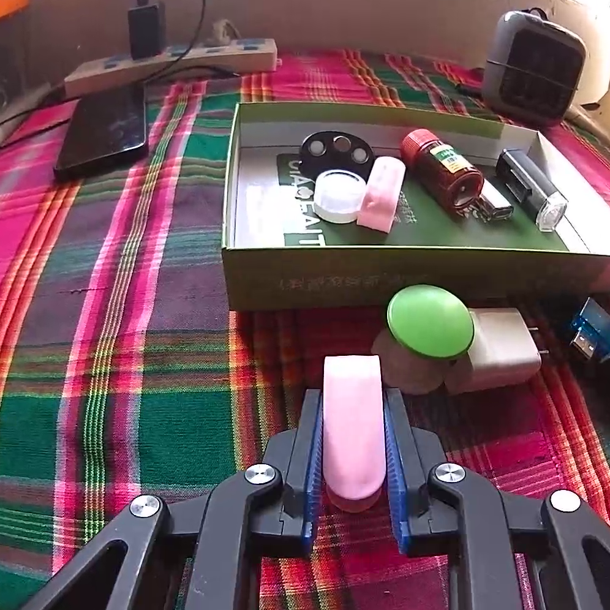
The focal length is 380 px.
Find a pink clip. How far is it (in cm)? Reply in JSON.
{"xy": [354, 463], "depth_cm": 10.0}
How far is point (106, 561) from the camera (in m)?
0.048
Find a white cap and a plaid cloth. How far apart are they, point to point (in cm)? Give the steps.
White cap: at (337, 201), depth: about 19.0 cm
Plaid cloth: at (68, 364), depth: about 12.9 cm
Gap across the image: about 14.0 cm
Depth gap = 19.0 - 12.9 = 6.1 cm
Straight-line distance = sqrt(gap across the image^2 + depth gap^2) = sqrt(14.0^2 + 6.1^2) = 15.3 cm
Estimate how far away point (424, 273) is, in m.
0.156
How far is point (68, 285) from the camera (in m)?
0.153
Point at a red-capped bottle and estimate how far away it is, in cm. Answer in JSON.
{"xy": [449, 179], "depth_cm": 20.4}
